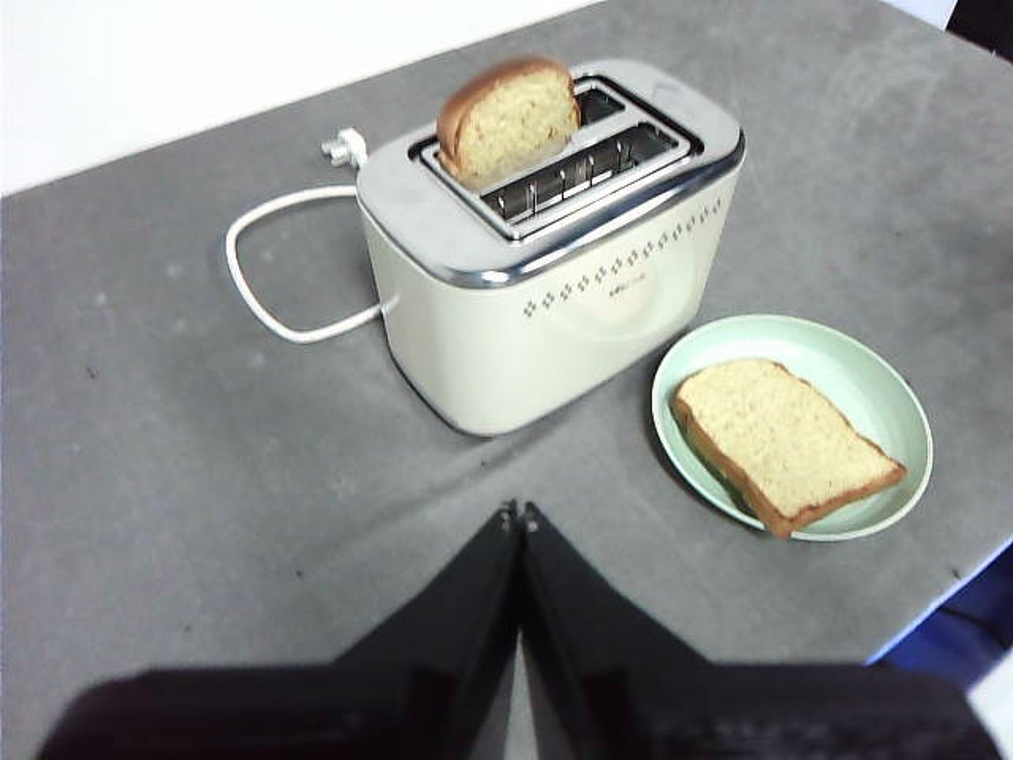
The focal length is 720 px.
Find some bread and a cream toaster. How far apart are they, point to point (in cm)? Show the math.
Bread: pixel (757, 423), depth ≈ 52.3 cm
Cream toaster: pixel (526, 288), depth ≈ 41.4 cm
Gap in the image plane ≈ 18.9 cm
Depth gap = 52.3 - 41.4 = 10.9 cm
Straight-line distance = sqrt(gap in the image plane^2 + depth gap^2) = sqrt(18.9^2 + 10.9^2) = 21.8 cm
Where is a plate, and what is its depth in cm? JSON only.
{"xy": [866, 388], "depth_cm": 57.1}
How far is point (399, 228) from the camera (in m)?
0.424
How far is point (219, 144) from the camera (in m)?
0.774
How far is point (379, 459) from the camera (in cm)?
53.5
